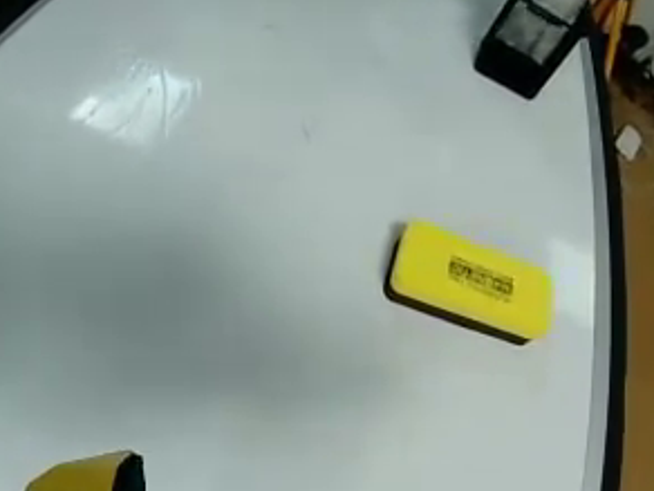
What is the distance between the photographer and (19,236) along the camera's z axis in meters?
0.259

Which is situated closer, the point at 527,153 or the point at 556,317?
the point at 556,317

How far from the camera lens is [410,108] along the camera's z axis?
1.252ft

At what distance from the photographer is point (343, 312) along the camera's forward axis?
11.15 inches

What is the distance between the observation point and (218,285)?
0.275 metres

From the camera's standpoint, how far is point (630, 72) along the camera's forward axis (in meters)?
2.125

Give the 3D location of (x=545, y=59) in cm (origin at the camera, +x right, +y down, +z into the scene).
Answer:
(20.3, -18.2, 39.4)

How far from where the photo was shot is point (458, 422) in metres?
0.263

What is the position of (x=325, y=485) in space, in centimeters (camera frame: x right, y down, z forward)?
(-0.5, 12.8, 23.2)

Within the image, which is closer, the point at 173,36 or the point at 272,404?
the point at 272,404

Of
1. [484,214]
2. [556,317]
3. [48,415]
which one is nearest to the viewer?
[48,415]

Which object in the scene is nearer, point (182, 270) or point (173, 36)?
point (182, 270)

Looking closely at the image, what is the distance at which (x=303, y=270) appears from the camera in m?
0.291

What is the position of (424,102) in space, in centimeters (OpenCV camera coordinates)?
(8.2, -12.5, 39.0)

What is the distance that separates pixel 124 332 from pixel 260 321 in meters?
0.081

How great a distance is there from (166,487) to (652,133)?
2.509 meters

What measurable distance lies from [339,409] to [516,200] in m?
0.221

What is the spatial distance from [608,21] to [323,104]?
1835 mm

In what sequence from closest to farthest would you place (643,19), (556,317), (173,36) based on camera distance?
(556,317) < (173,36) < (643,19)

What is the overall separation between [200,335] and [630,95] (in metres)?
2.562

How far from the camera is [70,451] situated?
21.1 centimetres

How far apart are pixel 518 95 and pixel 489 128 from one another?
0.077 meters

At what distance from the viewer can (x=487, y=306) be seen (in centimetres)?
27.5
